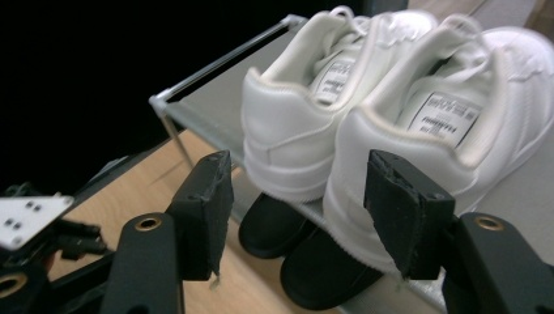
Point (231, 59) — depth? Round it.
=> 43 cm.
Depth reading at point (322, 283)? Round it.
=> 34 cm.
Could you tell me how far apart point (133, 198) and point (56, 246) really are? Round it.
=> 22 cm.
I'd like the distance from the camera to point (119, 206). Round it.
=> 51 cm.
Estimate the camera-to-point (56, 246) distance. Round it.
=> 30 cm.
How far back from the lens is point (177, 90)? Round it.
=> 38 cm.
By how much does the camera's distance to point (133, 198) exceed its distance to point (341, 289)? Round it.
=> 18 cm.
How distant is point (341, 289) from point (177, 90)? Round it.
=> 32 cm.
